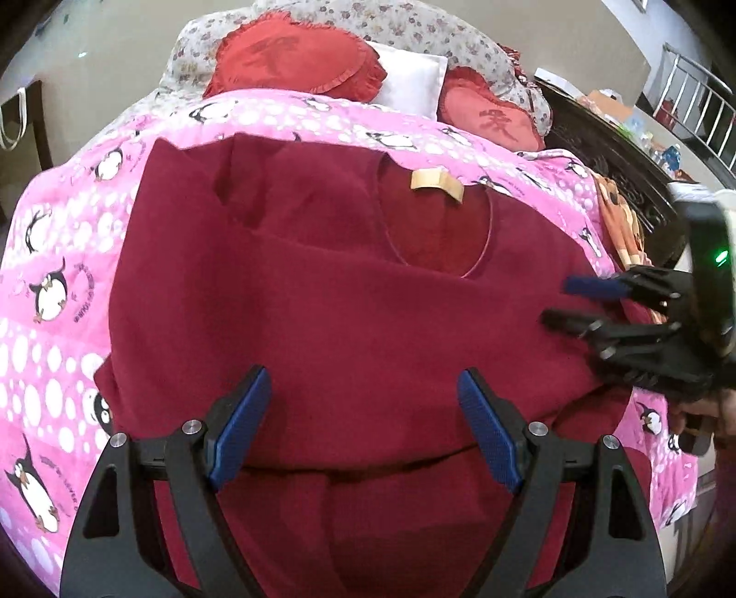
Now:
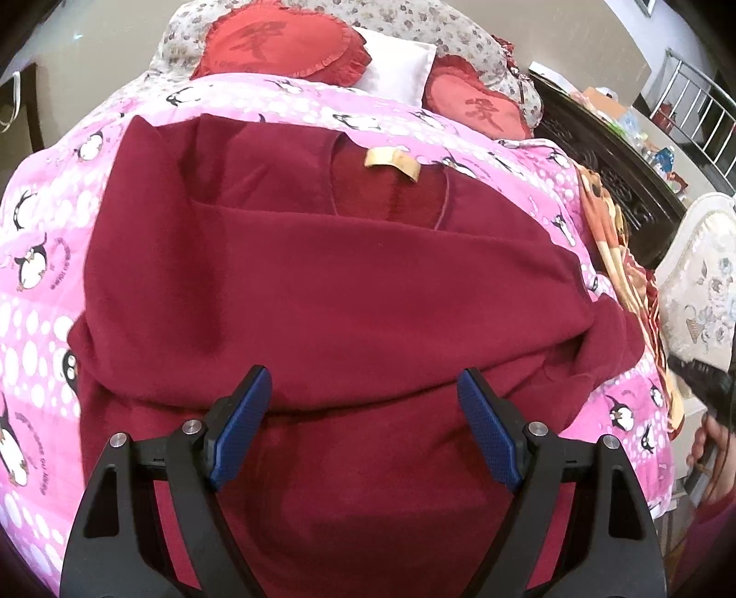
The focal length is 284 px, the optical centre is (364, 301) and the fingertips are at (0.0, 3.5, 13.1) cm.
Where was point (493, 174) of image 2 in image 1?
[526, 191]
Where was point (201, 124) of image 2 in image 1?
[236, 142]
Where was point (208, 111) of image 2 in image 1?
[240, 128]
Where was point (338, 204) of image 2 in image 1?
[389, 230]
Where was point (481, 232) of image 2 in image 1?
[526, 254]
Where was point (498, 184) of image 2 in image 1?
[532, 202]
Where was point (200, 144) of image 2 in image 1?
[236, 164]
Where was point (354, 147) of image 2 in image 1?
[398, 168]
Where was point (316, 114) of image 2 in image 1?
[350, 133]
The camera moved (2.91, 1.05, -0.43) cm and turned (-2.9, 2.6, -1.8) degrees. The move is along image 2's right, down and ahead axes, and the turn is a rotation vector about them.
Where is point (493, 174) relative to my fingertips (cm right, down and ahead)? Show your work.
Same point in image 1: (526, 191)
Lens distortion: too large to triangulate
Depth by eye ≈ 26.7 cm
Right of the camera ≈ 14.3 cm
Down from the camera ≈ -14.0 cm
Offset = (right, down, depth) - fingertips = (14.3, -14.0, 26.7) - (0.0, 3.5, 13.1) = (14.3, -17.5, 13.6) cm
Would the fingertips close on that exact spot? no
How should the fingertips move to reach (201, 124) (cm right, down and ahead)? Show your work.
Same point in image 1: (236, 142)
Lens distortion: too large to triangulate
Depth by eye ≈ 15.4 cm
Right of the camera ≈ -12.1 cm
Down from the camera ≈ -13.1 cm
Offset = (right, down, depth) - fingertips = (-12.1, -13.1, 15.4) - (0.0, 3.5, 13.1) = (-12.1, -16.6, 2.3) cm
Would the fingertips close on that exact spot? no
